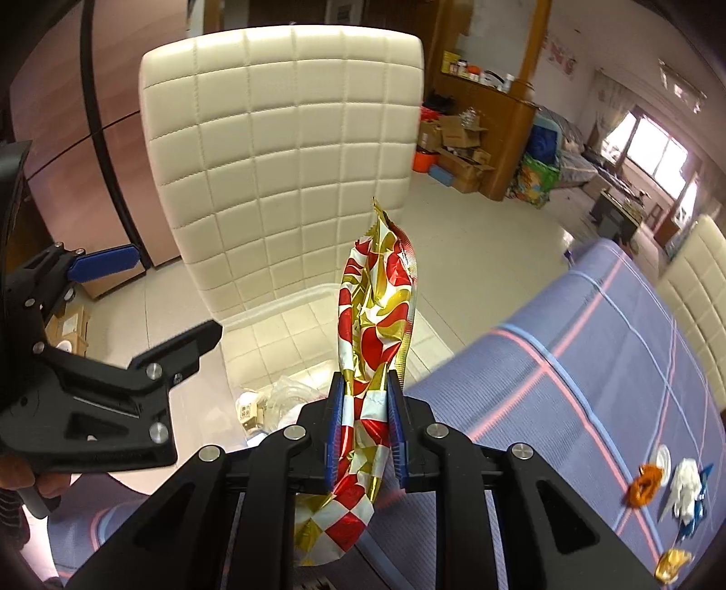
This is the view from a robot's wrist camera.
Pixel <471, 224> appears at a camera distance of 5.4 ft.
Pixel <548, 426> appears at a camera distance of 0.5 ft.
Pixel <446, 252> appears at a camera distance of 4.7 ft.
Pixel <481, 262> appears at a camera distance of 4.7 ft.
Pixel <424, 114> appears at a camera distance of 5.6 ft.
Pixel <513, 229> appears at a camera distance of 5.6 ft.
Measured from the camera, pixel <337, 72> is 0.9 ft away.
